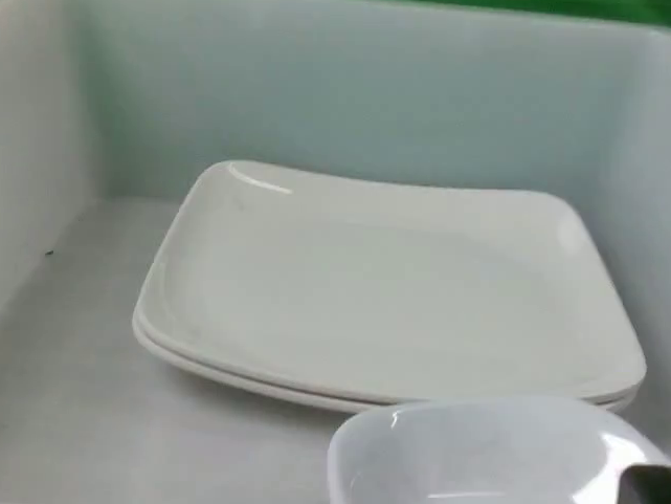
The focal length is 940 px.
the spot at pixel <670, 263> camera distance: 49.3 centimetres
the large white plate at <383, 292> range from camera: 50.8 centimetres
